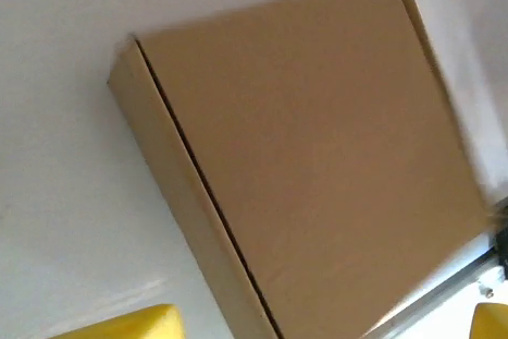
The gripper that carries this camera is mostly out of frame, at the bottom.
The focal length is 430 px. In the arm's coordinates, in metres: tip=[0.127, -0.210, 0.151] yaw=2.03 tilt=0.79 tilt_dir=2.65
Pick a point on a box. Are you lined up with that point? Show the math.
Box: pixel (298, 179)
Where the gripper would land if it went straight down: (140, 237)
Error right in the picture ≈ 0.046 m
Error up in the picture ≈ 0.027 m
Picture right, in the arm's axes = (cos(yaw), sin(yaw)) = (cos(2.03), sin(2.03)) = (-0.443, 0.896)
Picture up, in the arm's axes = (-sin(yaw), cos(yaw)) = (-0.896, -0.443)
Move = error right · picture right + error up · picture up = 0.046 · (-0.443, 0.896) + 0.027 · (-0.896, -0.443) = (-0.045, 0.029) m
Goal = tip + move = (0.127, -0.210) + (-0.045, 0.029) = (0.082, -0.181) m
Distance to move = √((-0.045)² + 0.029²) = 0.054 m
Lined up (within 0.02 m)? 0.054 ≥ 0.02, so no
